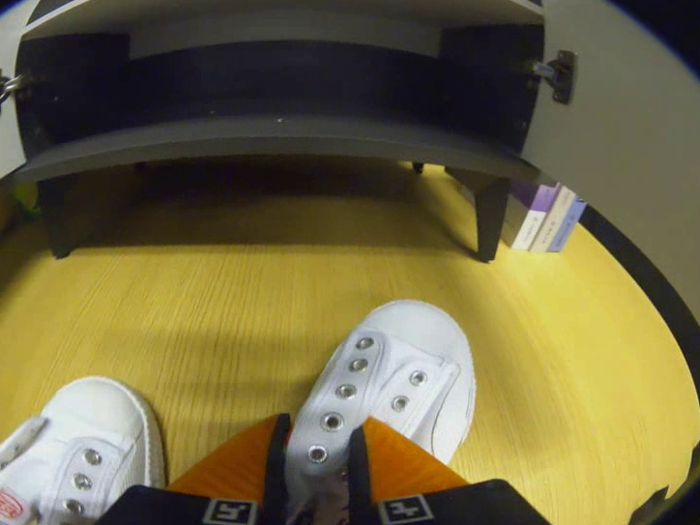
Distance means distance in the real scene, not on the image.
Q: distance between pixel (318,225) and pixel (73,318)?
About 251 mm
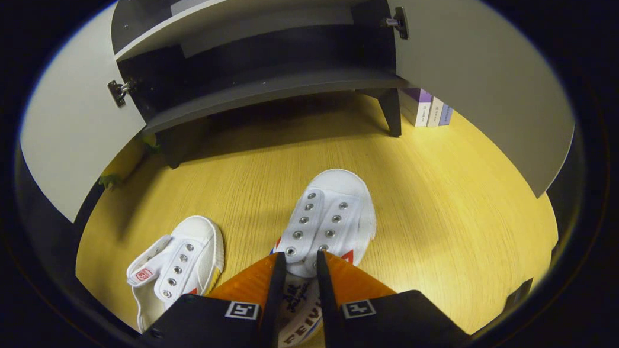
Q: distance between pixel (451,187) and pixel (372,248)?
About 157 mm
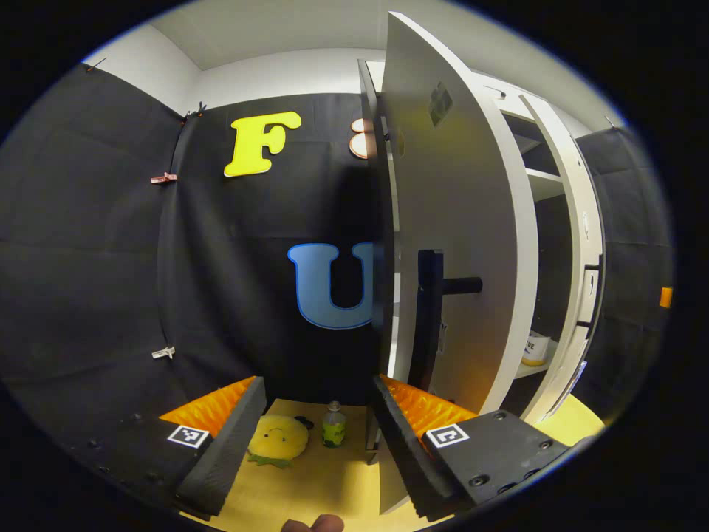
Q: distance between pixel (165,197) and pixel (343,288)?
About 762 mm
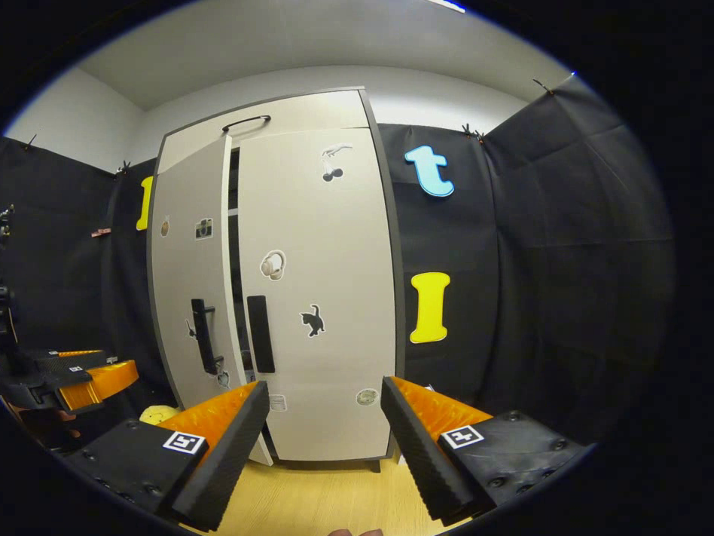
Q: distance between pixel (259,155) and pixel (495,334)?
About 1276 mm
